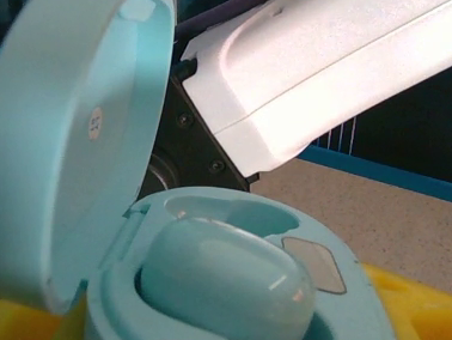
Q: If we keep only the pixel columns to the left of the lid's center, is the teal earbud located at (214, 277)'s center kept?
A: no
Q: For someone standing across from the camera and looking straight back at it, is the teal earbud located at (214, 277) to the right or left of the lid?
A: left
